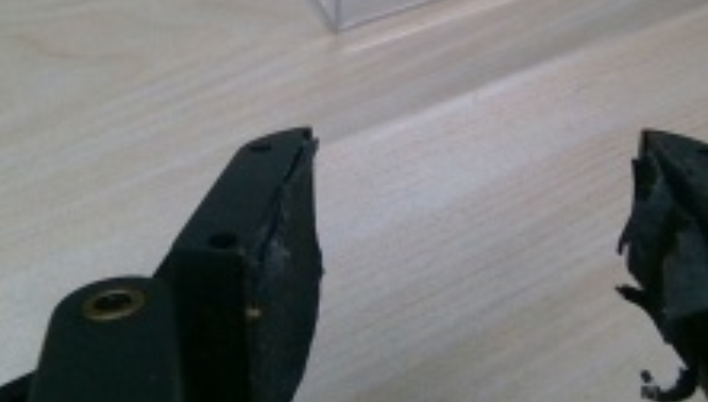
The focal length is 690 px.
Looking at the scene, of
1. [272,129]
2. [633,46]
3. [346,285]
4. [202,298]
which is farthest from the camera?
[633,46]

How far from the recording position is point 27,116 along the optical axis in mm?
170

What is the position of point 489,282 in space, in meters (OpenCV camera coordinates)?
(0.030, 0.018, 0.153)

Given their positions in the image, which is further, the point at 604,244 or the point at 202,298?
the point at 604,244

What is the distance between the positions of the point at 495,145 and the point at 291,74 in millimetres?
56

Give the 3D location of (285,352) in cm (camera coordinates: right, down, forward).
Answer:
(-0.8, 1.8, 8.7)

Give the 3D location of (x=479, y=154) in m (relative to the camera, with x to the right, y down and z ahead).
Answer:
(0.032, -0.012, 0.171)

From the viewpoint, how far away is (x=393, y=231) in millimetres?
159

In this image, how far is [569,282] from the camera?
6.07 inches

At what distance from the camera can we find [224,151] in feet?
0.55

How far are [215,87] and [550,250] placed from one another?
0.301 ft

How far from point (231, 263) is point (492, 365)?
86 mm

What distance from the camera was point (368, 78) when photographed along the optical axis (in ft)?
0.60

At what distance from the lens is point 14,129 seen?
168 mm

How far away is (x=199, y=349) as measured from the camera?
0.08m

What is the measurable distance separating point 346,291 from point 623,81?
0.10m

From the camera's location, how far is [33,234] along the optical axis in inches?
6.08

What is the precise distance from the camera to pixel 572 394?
0.14 meters

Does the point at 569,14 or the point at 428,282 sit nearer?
the point at 428,282

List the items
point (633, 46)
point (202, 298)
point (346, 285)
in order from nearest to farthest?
point (202, 298) < point (346, 285) < point (633, 46)

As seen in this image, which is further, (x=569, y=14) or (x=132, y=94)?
(x=569, y=14)

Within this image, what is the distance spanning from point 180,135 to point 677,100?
0.436ft

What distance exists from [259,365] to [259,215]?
0.02m
